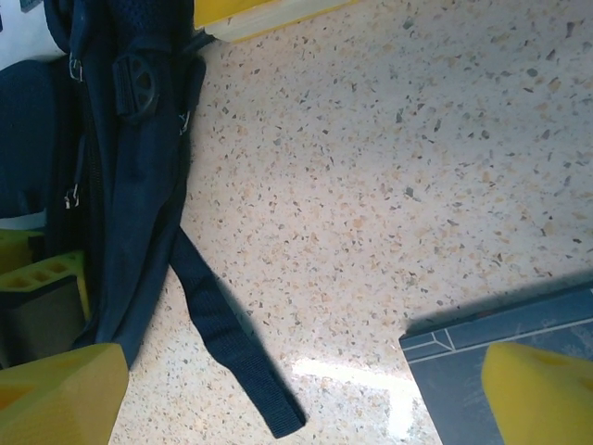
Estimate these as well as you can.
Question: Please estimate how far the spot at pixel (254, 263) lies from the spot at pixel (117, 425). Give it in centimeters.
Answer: Just about 20.9 centimeters.

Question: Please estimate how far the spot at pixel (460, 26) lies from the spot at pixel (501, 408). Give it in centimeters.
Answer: Just about 12.9 centimeters.

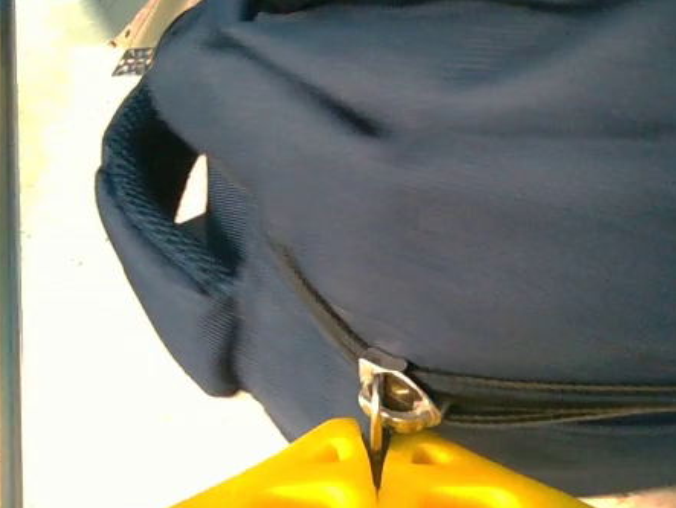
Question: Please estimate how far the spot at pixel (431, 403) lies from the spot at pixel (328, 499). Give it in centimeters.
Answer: Just about 2.4 centimeters.

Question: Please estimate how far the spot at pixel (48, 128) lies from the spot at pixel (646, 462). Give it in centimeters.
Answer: Just about 37.2 centimeters.

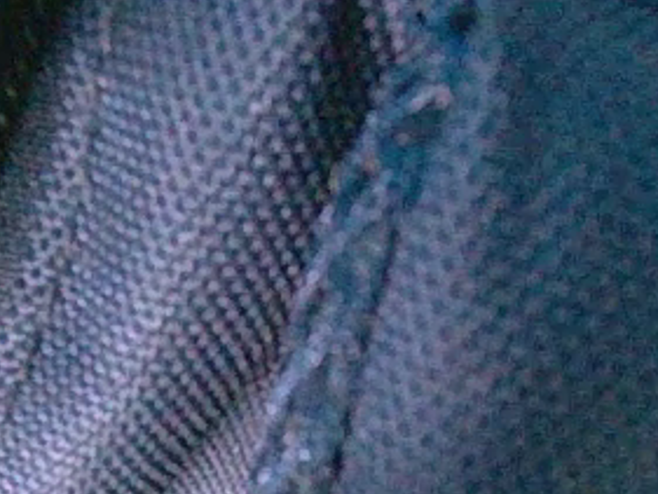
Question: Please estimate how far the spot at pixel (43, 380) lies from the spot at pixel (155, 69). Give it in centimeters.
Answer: Just about 2.8 centimeters.

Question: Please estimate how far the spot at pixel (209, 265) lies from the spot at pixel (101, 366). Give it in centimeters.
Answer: Just about 1.4 centimeters.

